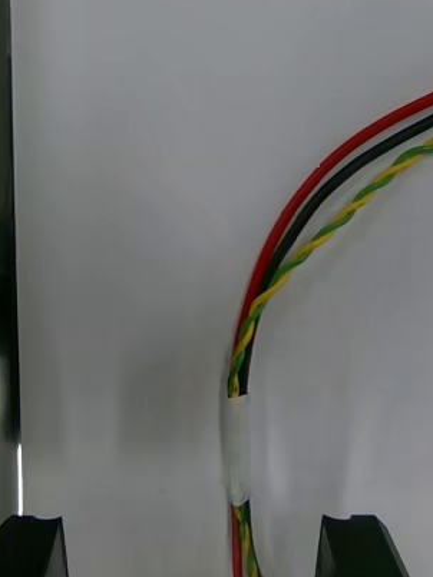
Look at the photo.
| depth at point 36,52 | 9.3cm |
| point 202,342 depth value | 10.9cm |
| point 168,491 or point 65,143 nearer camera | point 65,143 |
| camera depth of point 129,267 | 10.4cm |
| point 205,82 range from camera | 9.3cm |
